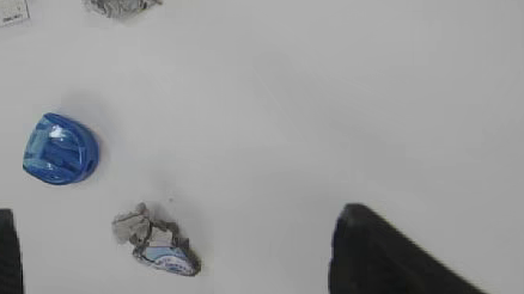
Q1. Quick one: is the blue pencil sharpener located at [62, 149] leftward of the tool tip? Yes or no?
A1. Yes

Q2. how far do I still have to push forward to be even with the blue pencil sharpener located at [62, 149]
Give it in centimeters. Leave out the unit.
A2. 19.2

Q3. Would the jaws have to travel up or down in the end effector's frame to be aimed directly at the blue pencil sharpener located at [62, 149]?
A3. down

